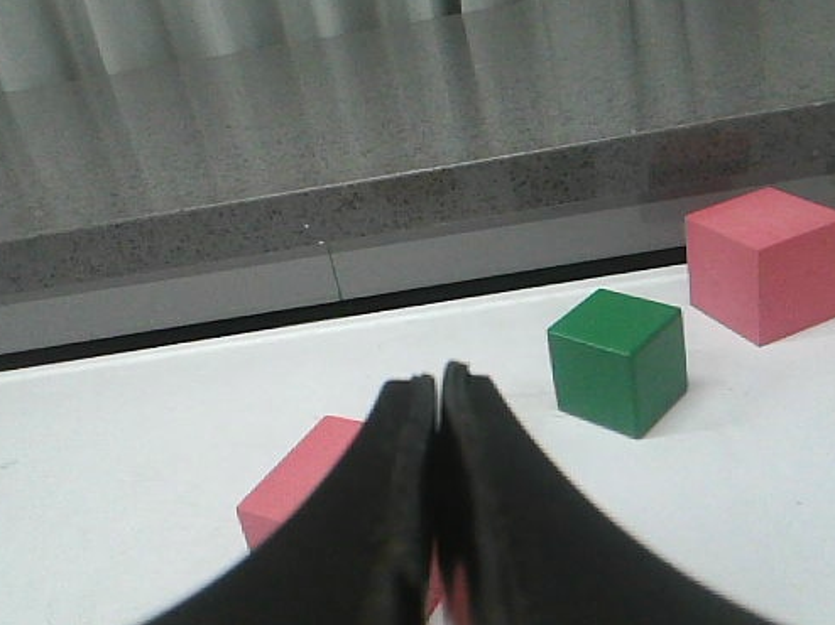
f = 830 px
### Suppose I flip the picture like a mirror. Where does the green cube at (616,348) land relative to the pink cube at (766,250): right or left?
Right

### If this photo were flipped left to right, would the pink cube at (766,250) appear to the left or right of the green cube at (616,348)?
Left

